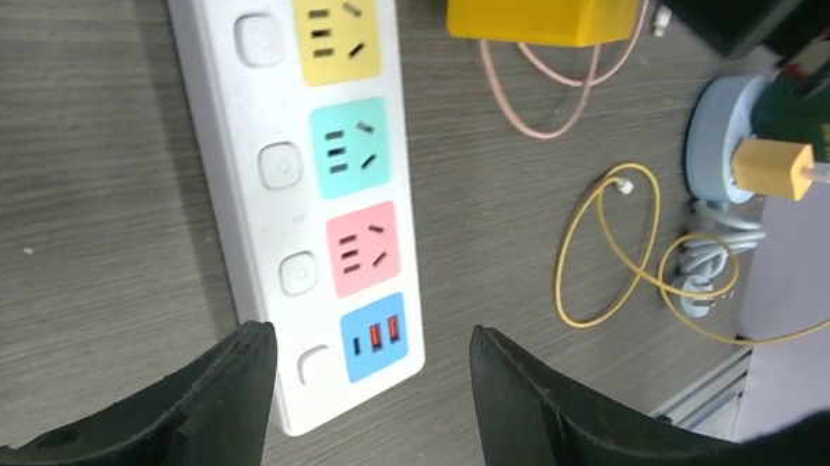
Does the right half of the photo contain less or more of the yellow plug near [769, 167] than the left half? More.
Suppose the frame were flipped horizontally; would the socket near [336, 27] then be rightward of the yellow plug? Yes.
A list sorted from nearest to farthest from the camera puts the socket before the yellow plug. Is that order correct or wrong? Correct.
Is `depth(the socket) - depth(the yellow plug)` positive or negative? Negative.
